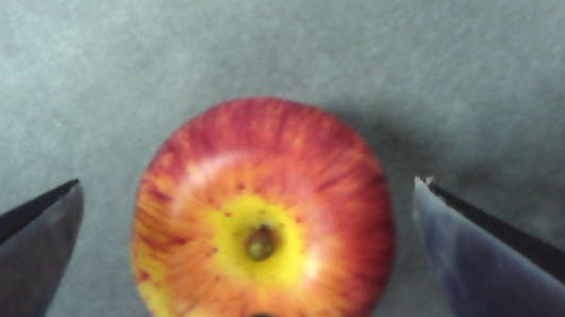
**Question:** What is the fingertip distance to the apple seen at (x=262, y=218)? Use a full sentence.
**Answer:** The separation between the fingertips and the apple seen at (x=262, y=218) measures 0.7 inches.

